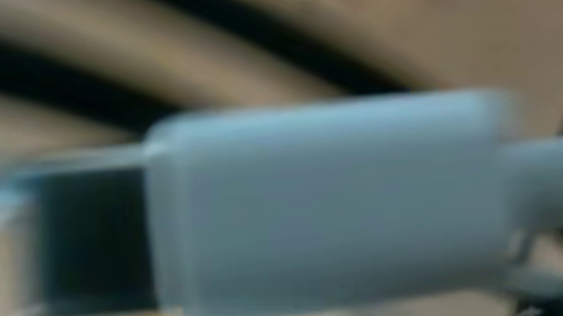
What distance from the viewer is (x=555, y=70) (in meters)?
0.207

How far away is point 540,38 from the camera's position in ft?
0.694

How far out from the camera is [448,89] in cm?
26.9

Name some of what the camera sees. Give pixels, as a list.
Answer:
- white plug (329, 199)

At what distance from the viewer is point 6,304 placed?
2.670 ft
